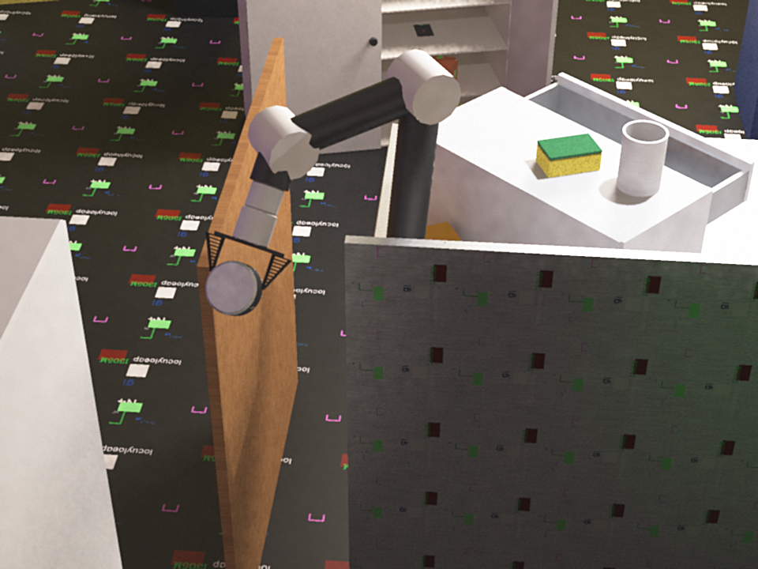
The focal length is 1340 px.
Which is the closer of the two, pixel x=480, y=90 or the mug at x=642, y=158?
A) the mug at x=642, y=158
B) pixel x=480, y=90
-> A
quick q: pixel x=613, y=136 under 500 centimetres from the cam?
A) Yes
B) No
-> A
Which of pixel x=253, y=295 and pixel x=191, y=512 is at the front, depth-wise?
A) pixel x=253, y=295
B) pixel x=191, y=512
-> A
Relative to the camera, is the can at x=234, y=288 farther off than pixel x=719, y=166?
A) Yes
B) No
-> B
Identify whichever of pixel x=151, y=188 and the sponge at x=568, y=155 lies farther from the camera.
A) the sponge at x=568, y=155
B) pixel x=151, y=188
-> B
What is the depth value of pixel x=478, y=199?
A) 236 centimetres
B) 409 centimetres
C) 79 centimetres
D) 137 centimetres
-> A
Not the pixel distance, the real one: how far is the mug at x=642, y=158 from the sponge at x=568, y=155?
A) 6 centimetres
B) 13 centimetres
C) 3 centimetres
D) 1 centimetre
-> B
